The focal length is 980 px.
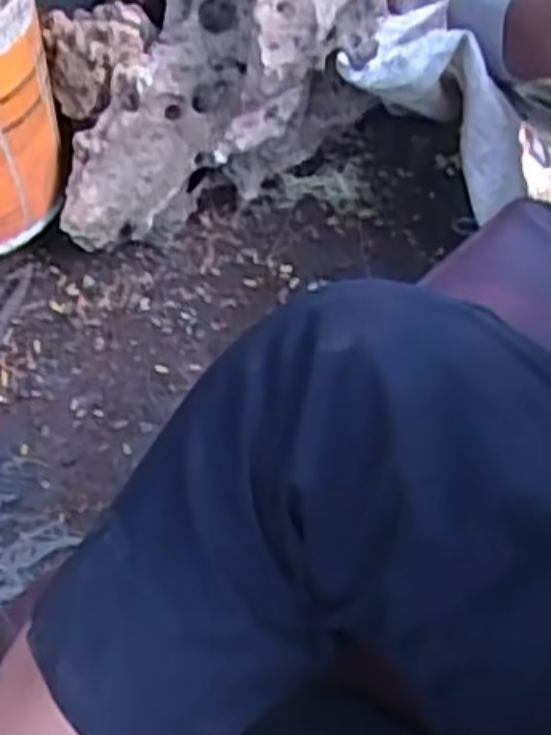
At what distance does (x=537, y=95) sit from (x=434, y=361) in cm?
55.6

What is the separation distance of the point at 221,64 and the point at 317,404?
0.393 metres

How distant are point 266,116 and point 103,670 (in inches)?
17.33

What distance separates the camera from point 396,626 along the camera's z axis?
1.350 ft

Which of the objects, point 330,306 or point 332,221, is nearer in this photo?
point 330,306

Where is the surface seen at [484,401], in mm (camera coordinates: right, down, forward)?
(87, 14, 414)

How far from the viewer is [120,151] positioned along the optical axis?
0.731 metres

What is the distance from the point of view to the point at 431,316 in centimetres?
42.2

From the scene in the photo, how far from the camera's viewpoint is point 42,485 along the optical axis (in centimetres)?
68.3

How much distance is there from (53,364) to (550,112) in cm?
46.9

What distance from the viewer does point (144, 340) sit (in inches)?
29.60

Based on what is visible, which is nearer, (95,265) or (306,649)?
(306,649)

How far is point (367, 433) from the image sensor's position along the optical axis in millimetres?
400

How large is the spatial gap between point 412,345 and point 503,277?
0.892ft

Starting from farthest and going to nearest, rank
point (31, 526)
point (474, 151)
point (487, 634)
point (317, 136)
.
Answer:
point (317, 136) → point (474, 151) → point (31, 526) → point (487, 634)

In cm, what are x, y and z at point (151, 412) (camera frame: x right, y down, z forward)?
(-9.1, 3.3, 71.5)

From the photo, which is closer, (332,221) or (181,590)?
(181,590)

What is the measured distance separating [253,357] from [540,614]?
160mm

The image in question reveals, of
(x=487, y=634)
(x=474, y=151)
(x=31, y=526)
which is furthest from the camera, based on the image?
(x=474, y=151)

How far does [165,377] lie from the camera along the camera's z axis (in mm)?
728

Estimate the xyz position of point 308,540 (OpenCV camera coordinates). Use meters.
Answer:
(0.014, 0.074, 0.419)

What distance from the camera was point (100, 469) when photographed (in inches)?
27.39

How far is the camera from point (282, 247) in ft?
2.652
